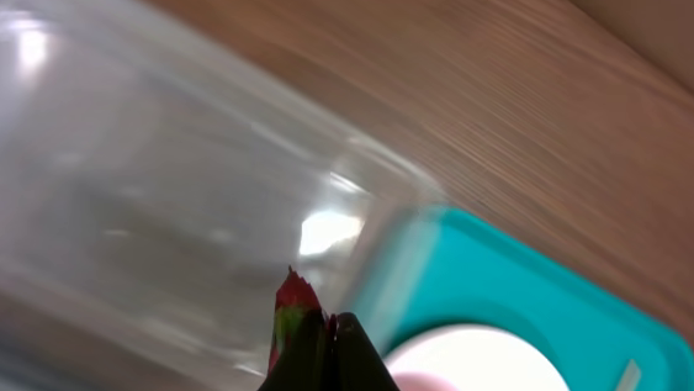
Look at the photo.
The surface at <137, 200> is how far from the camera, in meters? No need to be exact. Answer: 0.28
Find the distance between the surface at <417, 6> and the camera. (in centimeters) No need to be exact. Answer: 32
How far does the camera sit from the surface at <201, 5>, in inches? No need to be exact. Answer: 11
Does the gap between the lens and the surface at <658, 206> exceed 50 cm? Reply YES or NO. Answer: NO
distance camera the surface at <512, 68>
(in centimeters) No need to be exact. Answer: 34
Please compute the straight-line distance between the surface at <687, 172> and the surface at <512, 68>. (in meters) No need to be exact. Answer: 0.19
